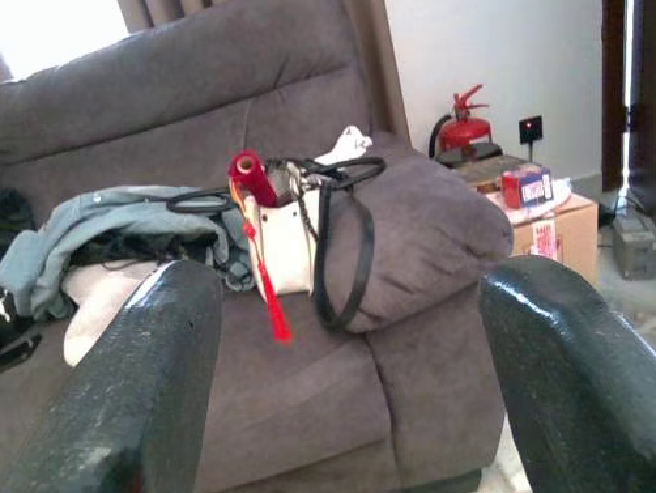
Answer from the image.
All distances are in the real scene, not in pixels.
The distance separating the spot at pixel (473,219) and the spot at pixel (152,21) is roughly 1.043 m.
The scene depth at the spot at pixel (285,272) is 0.893 m.
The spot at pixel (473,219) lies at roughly 0.757 m from the camera.
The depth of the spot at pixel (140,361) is 0.066 m.
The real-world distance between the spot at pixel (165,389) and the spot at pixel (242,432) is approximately 0.776 m.
